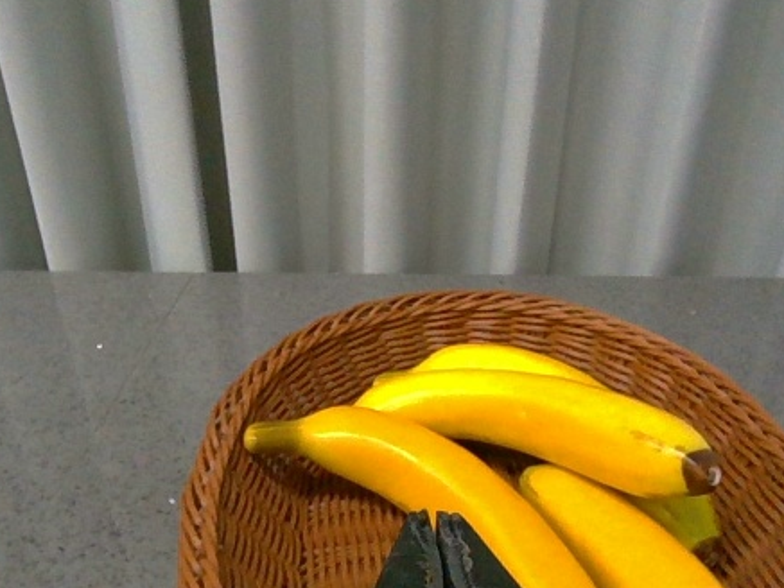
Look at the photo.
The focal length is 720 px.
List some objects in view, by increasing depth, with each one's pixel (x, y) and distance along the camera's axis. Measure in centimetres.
yellow banana: [630, 445], 28.7 cm
yellow banana: [693, 520], 30.5 cm
yellow banana: [479, 355], 40.0 cm

